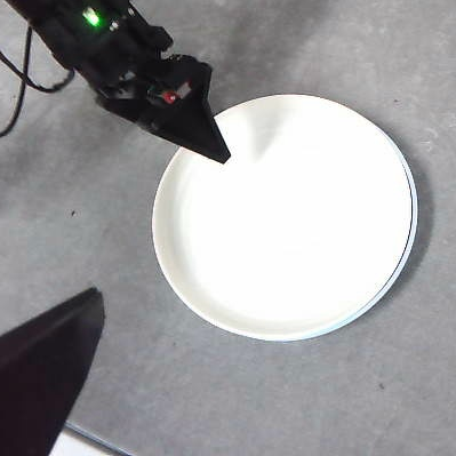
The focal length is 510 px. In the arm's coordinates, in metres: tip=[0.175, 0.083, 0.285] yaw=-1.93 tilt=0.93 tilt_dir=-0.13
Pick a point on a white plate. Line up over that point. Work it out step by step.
White plate: at (285, 221)
Where the gripper would land: (404, 418)
Gap right in the image ≈ -0.081 m
Gap up in the image ≈ 0.149 m
Image right, in the arm's axes = (cos(yaw), sin(yaw)) = (cos(-1.93), sin(-1.93)) = (-0.352, -0.936)
Image up, in the arm's axes = (-sin(yaw), cos(yaw)) = (0.936, -0.352)
Move = gap right · image right + gap up · image up = -0.081 · (-0.352, -0.936) + 0.149 · (0.936, -0.352) = (0.168, 0.023) m
New position = tip + move = (0.175, 0.083) + (0.168, 0.023) = (0.343, 0.106) m
Length of the move = √(0.168² + 0.023²) = 0.170 m
Already lined up (within 0.02 m)? 0.170 ≥ 0.02, so no
